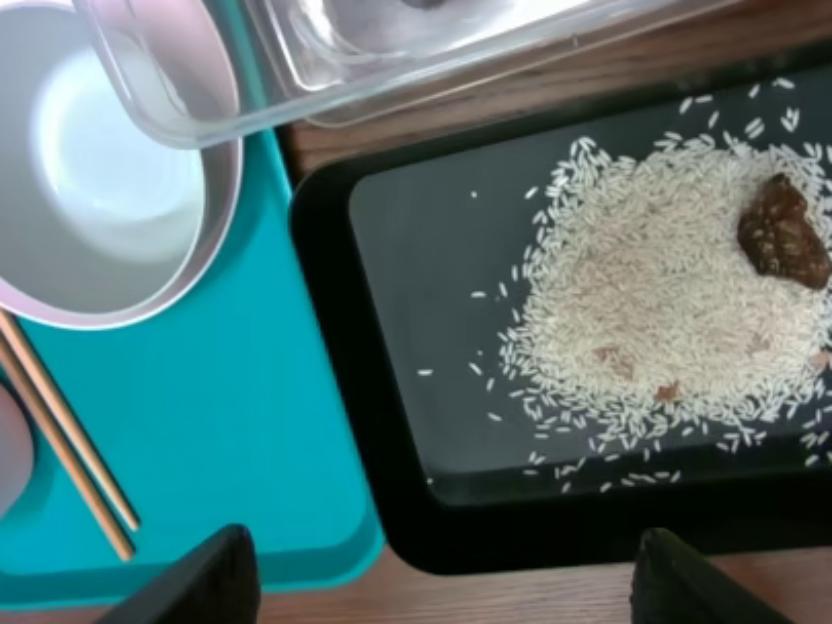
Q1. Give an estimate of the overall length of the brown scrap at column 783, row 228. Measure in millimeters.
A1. 38

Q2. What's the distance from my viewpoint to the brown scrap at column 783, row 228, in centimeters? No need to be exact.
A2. 25

